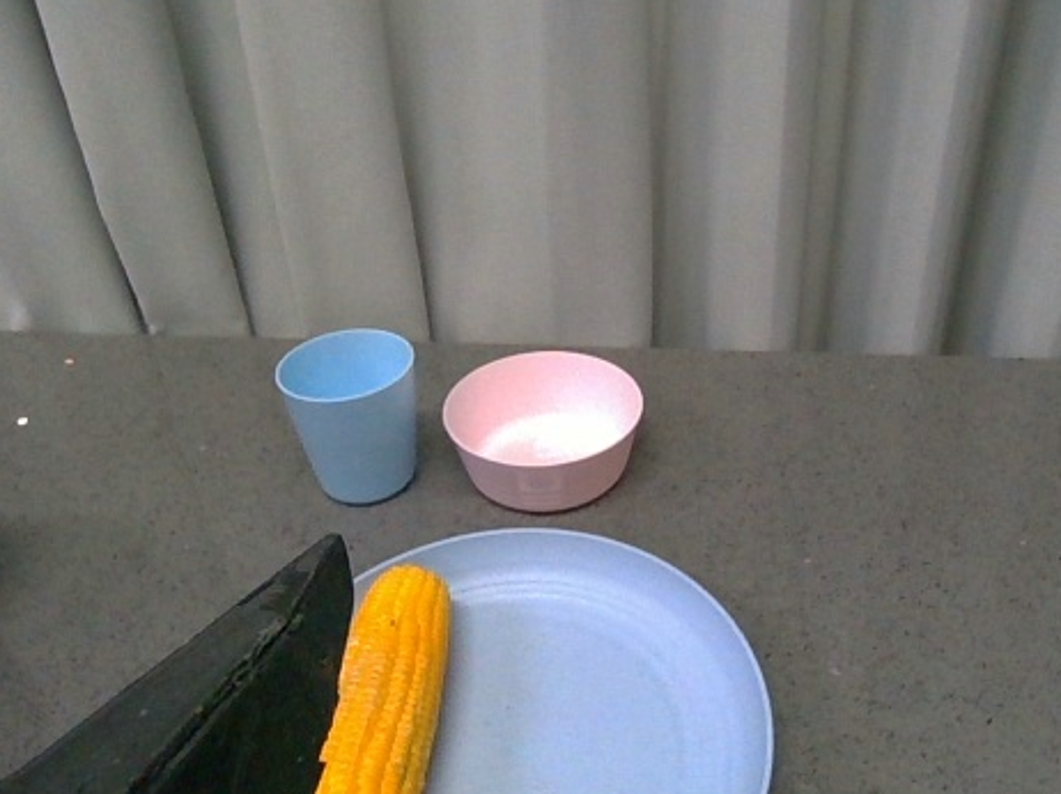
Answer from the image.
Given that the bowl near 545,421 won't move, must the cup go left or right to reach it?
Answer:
Right
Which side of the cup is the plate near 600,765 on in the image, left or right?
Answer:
Right
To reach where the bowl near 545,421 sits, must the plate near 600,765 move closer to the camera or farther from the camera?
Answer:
Farther
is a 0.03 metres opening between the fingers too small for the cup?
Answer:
Yep
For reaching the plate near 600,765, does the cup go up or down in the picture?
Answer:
Down
